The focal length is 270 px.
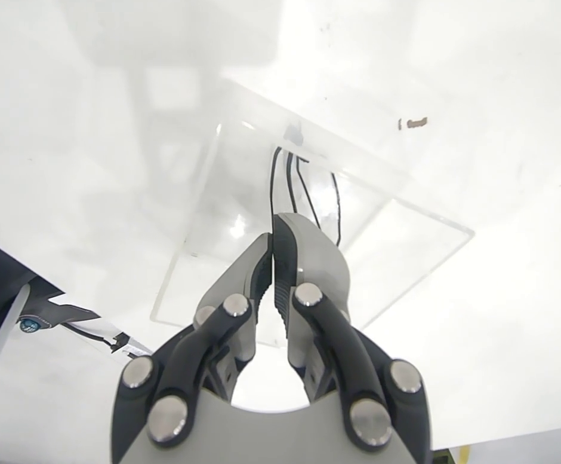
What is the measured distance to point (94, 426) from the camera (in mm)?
1924

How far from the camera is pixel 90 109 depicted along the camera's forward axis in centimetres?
9.9

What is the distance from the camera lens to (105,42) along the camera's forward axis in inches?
3.44

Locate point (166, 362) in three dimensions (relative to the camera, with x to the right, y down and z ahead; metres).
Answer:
(-0.032, 0.037, 0.074)

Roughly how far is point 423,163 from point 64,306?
774mm

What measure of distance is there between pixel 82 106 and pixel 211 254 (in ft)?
0.283

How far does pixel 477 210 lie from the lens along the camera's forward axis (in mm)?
144

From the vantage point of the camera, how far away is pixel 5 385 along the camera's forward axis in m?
1.499

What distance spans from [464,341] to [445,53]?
219 mm

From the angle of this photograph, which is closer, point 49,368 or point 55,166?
point 55,166

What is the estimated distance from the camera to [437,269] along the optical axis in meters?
0.170

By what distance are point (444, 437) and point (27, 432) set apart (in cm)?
288.3

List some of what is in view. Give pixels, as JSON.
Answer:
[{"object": "black zip tie", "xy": [305, 187]}, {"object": "clear plastic plate", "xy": [403, 246]}]

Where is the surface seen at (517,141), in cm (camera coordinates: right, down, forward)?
(10.4, -4.0, 12.1)

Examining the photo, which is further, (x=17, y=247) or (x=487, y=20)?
(x=17, y=247)

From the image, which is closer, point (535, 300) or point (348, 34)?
point (348, 34)

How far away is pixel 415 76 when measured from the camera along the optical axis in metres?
0.102

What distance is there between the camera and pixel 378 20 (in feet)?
0.298
